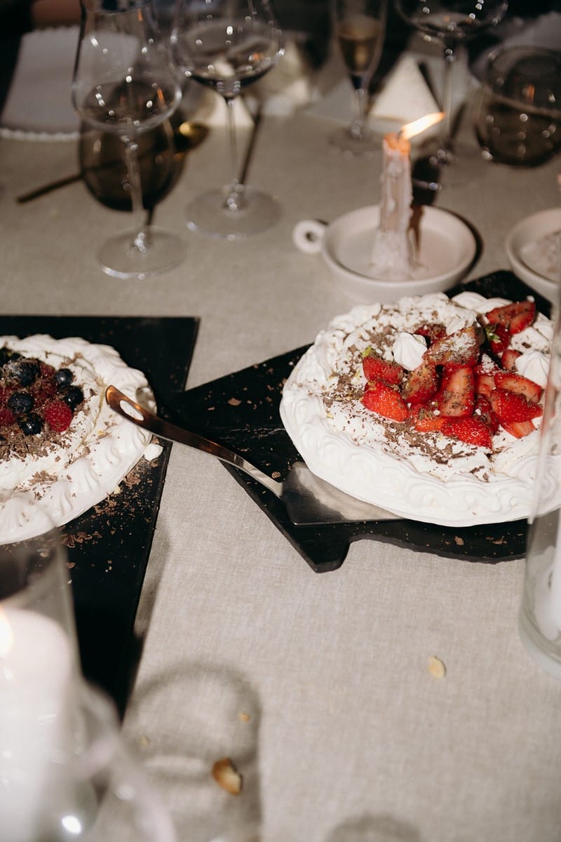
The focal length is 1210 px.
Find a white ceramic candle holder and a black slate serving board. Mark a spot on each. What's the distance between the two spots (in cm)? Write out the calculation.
White ceramic candle holder: at (357, 243), depth: about 111.8 cm
Black slate serving board: at (276, 452), depth: about 91.0 cm
Difference in the image plane: about 20.1 cm
Depth difference = 111.8 - 91.0 = 20.8 cm
Total distance = sqrt(difference in the image plane^2 + depth difference^2) = sqrt(20.1^2 + 20.8^2) = 28.9 cm
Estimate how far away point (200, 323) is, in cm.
107.3
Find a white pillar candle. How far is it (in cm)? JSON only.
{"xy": [396, 205], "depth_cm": 104.8}
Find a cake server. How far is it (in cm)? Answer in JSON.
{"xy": [292, 489], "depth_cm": 87.4}
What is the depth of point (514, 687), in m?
0.78
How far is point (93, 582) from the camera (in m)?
0.83
